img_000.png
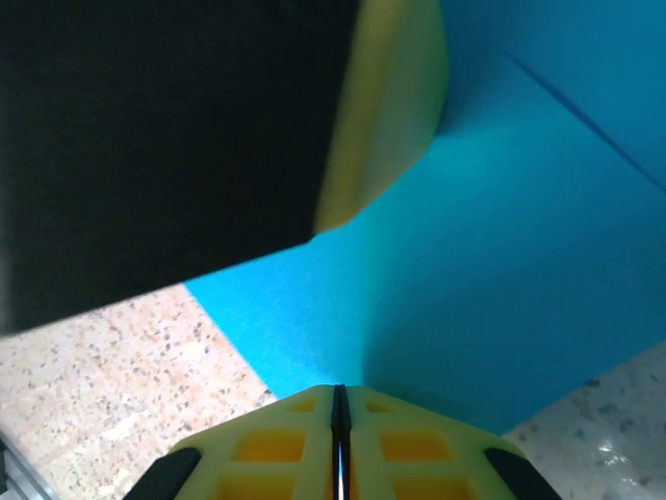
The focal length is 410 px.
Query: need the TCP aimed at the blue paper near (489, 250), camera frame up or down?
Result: Up
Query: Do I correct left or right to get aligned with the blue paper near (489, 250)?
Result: Right
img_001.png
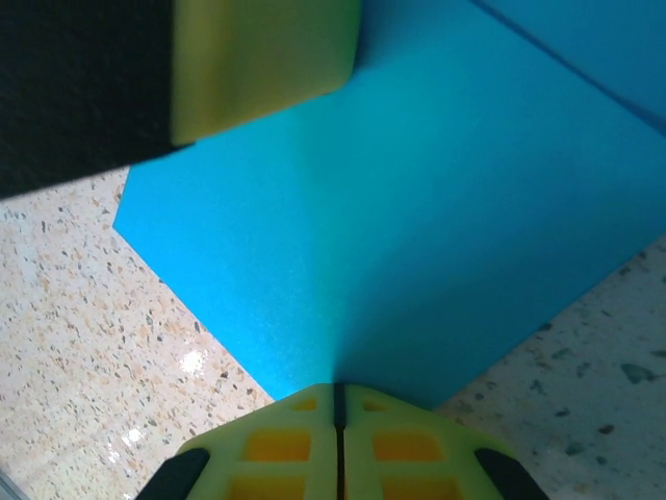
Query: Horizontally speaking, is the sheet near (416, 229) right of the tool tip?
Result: Yes
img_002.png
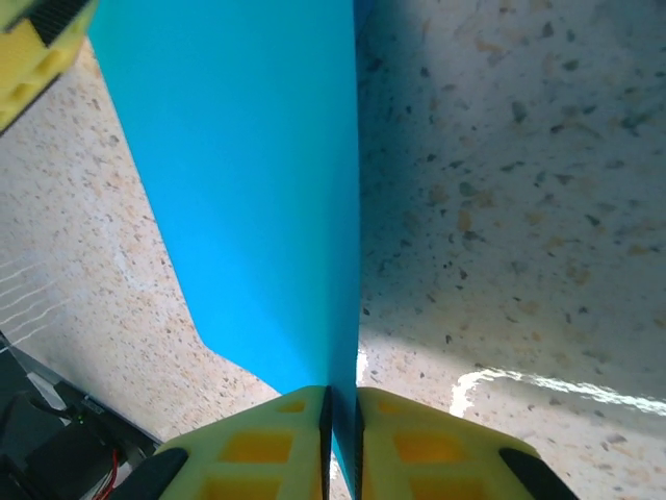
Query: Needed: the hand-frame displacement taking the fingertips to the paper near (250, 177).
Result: 2.3 cm left, 4.4 cm up, 3.2 cm forward
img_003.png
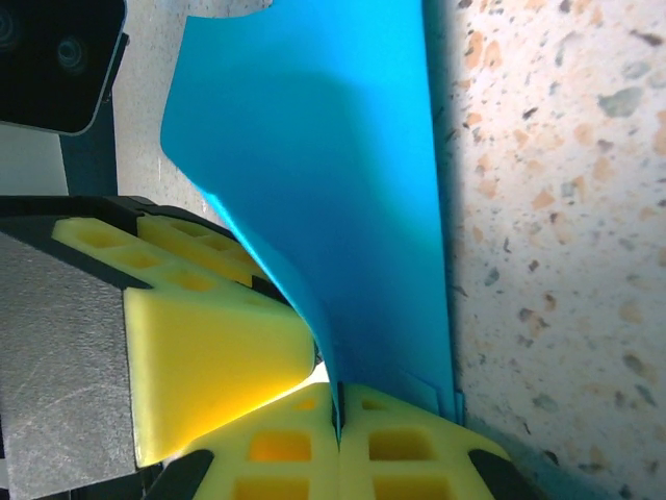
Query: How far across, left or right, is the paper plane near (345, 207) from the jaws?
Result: 0.1 cm right
